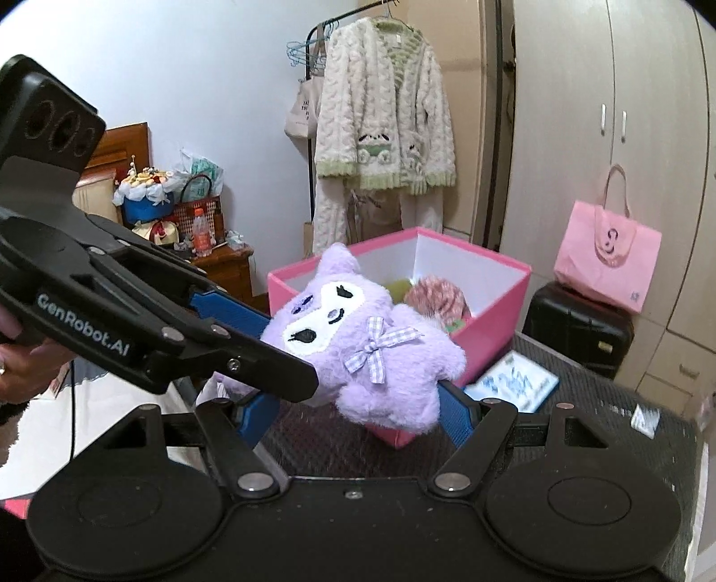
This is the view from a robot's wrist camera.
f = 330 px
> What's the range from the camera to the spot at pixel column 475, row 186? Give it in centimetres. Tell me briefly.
121.6cm or so.
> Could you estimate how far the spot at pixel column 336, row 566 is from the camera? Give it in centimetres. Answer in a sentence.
The spot at pixel column 336, row 566 sits about 3.6cm away.
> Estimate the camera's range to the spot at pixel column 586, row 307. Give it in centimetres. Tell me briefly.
About 81.5cm from the camera.
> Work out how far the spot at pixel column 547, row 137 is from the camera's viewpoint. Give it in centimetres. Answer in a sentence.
It's 85.2cm away.
